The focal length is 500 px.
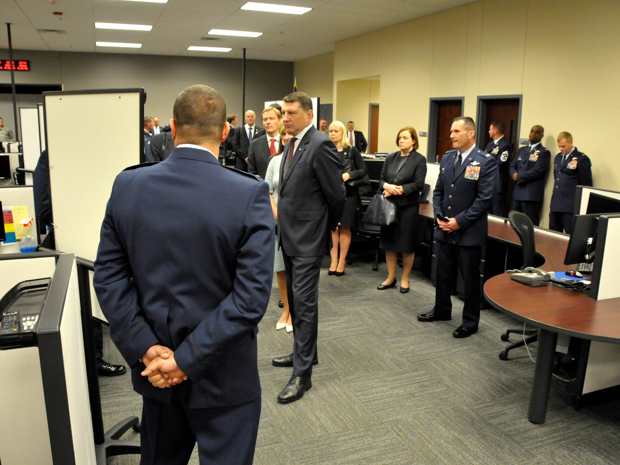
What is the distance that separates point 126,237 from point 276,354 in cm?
209

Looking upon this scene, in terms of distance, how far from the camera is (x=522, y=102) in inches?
249

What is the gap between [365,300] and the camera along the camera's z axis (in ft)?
14.0

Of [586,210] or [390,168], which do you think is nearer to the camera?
[586,210]

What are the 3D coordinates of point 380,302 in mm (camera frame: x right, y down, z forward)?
(594, 592, 4209)

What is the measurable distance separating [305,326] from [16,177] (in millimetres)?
5290

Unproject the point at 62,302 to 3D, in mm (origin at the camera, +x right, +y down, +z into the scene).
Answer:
(-520, 147, 1066)

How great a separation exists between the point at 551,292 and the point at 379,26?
7.80 meters

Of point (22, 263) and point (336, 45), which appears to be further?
point (336, 45)

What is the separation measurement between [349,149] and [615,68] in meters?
2.99

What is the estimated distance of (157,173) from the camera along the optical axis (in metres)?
1.27

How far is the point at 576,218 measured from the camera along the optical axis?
8.27 feet

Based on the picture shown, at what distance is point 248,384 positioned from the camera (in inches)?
52.9

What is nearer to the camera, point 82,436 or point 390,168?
point 82,436

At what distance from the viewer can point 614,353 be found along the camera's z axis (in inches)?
98.4

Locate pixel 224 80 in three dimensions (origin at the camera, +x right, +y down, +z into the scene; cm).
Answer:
(-242, -431, 1428)

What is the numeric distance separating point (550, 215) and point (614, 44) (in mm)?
1922

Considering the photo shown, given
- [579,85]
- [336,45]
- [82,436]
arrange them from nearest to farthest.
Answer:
1. [82,436]
2. [579,85]
3. [336,45]

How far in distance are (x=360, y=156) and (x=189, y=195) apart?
398 cm

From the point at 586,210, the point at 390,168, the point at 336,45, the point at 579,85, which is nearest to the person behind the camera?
the point at 586,210

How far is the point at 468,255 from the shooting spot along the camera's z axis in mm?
3401

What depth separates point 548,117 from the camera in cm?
601

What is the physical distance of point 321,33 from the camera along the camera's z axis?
10.00m
